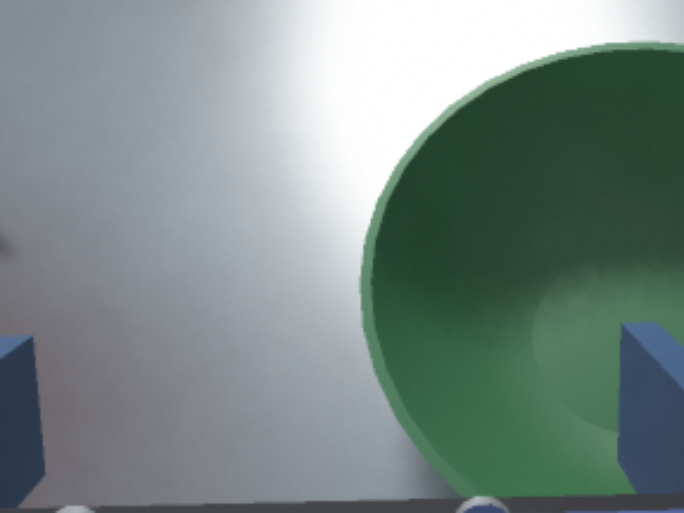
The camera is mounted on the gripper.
How far does the camera sit from the bowl at pixel (649, 231)? In centimetres, please. Just the number. -> 24.9
Let me know whether the spot at (181, 402) is farther from the camera than 52 cm. Yes or no? -> No
Depth-wise, the spot at (533, 359) or the spot at (127, 350): which comes first? -> spot at (533, 359)
farther from camera: the spot at (497, 423) than the spot at (409, 41)? Yes or no? -> No
Please tell me the depth of the spot at (338, 119) as seen from the camera. In centimetres, please. Just the number. -> 30.6
please estimate depth for the spot at (585, 191)
In centimetres, please. Just the number. -> 25.2
Measure how far the bowl at pixel (649, 231) and the spot at (409, 41) are from each other. In centimetres, please. Just the number. -> 12.9
